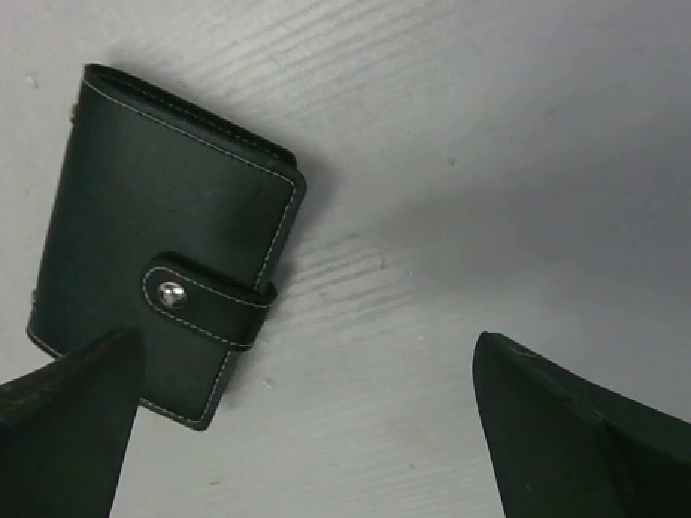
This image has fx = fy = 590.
[request] What's the 3D distance point column 224, row 0 to point column 667, row 327 (m)? Tell me briefly.
[reply] Around 0.162 m.
[request] Which has the larger distance to the camera, point column 327, row 493 or point column 667, row 327? Tell me briefly.
[reply] Probably point column 327, row 493.
[request] Estimate the distance between the camera and point column 449, row 190. (in m) Tell me briefly.
[reply] Estimated at 0.176 m.
[request] For this image, determine the depth of point column 581, row 335. (in m) Tell me briefly.
[reply] Estimated at 0.183 m.
